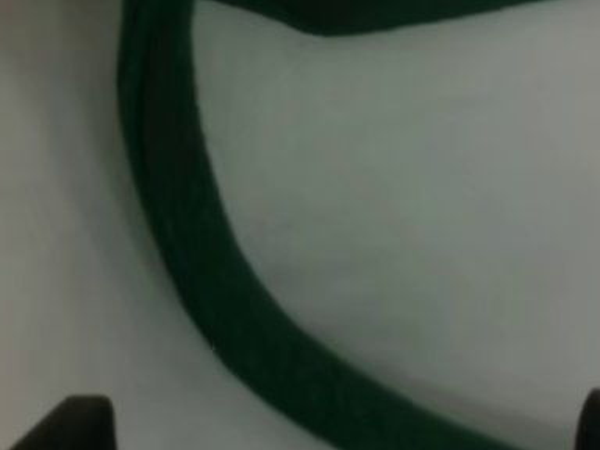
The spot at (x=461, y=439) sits 20.8cm from the camera.
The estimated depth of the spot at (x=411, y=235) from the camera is 19.9cm.
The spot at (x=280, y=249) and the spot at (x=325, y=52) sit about 4.1cm from each other.
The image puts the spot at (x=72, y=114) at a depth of 18.7cm.
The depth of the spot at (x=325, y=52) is 18.9cm.
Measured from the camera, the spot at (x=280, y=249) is 19.6cm away.
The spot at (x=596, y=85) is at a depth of 19.7cm.
